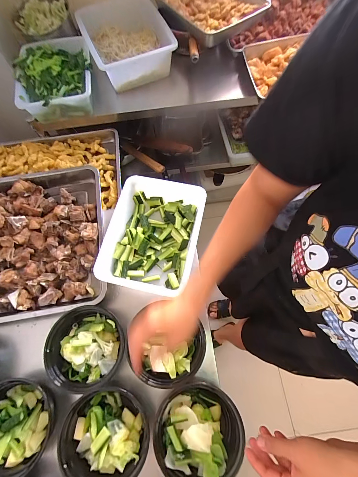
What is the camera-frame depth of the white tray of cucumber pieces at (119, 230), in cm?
55.2
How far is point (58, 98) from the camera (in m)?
0.71
